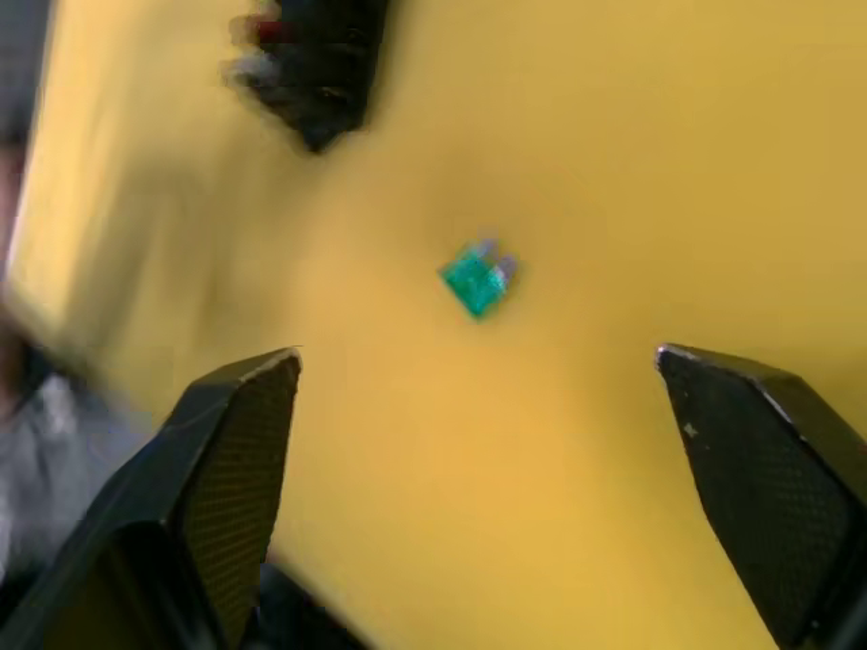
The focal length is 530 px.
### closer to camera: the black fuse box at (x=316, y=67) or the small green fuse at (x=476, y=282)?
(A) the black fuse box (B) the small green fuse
(B)

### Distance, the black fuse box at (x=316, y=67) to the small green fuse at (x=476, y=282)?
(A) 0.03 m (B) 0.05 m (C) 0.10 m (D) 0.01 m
(C)

